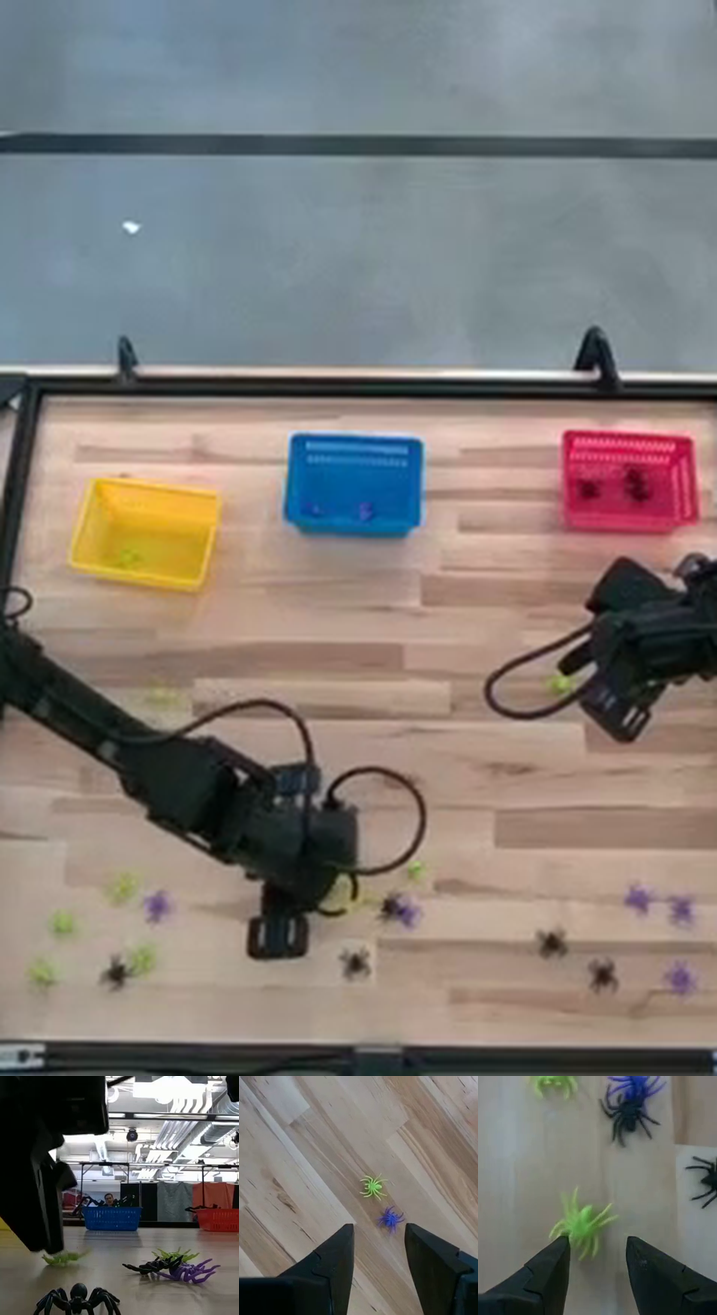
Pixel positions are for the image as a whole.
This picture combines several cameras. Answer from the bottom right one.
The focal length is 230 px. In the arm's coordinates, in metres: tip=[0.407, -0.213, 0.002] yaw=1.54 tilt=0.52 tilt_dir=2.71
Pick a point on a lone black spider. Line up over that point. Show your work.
Lone black spider: pixel (715, 1180)
Spot straight below the gripper: (594, 1248)
Error right in the picture ≈ 0.074 m
Error up in the picture ≈ 0.037 m
Picture right, in the arm's axes = (cos(yaw), sin(yaw)) = (cos(1.54), sin(1.54)) = (0.031, 1.000)
Picture up, in the arm's axes = (-sin(yaw), cos(yaw)) = (-1.000, 0.031)
Move = error right * picture right + error up * picture up = 0.074 * (0.031, 1.000) + 0.037 * (-1.000, 0.031) = (-0.035, 0.075) m
Target = tip + move = (0.407, -0.213) + (-0.035, 0.075) = (0.372, -0.138) m
Length of the move = sqrt((-0.035)^2 + 0.075^2) = 0.083 m
Lined up already (within 0.02 m)? 0.083 >= 0.02, so no
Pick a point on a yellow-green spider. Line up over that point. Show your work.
Yellow-green spider: pixel (581, 1223)
Spot straight below the gripper: (594, 1248)
Error right in the picture ≈ -0.007 m
Error up in the picture ≈ 0.012 m
Picture right, in the arm's axes = (cos(yaw), sin(yaw)) = (cos(1.54), sin(1.54)) = (0.031, 1.000)
Picture up, in the arm's axes = (-sin(yaw), cos(yaw)) = (-1.000, 0.031)
Move = error right * picture right + error up * picture up = -0.007 * (0.031, 1.000) + 0.012 * (-1.000, 0.031) = (-0.012, -0.007) m
Target = tip + move = (0.407, -0.213) + (-0.012, -0.007) = (0.395, -0.220) m
Length of the move = sqrt((-0.012)^2 + (-0.007)^2) = 0.014 m
Lined up already (within 0.02 m)? 0.014 < 0.02, so yes
